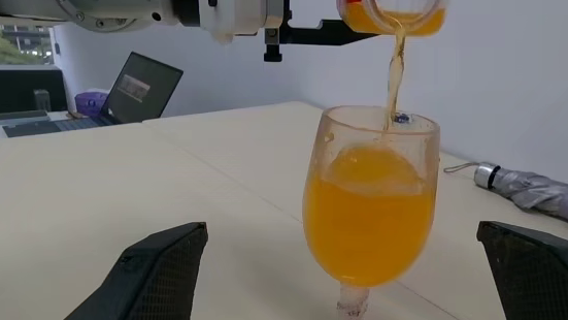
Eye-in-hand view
### Explaining to a person looking back at the camera: is the laptop on their left or right relative to the translucent orange-yellow drink?
right

### To grab the laptop from the side while staying clear of the translucent orange-yellow drink, approach from its left or right side, camera's view?
left

### If the laptop and the translucent orange-yellow drink were lined up directly in front of the lens without changing how far each is from it, which would stay fully visible, the translucent orange-yellow drink or the laptop?
the translucent orange-yellow drink

